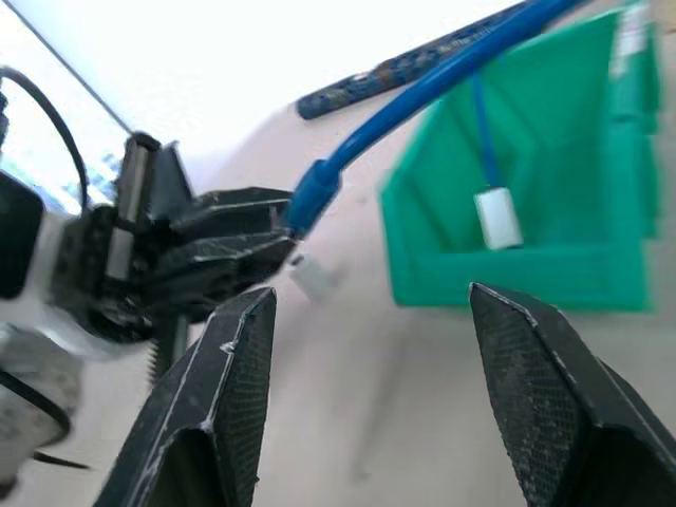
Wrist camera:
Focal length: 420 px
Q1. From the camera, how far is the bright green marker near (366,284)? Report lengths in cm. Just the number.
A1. not in view

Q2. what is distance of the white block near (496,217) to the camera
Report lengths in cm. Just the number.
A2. 22.0

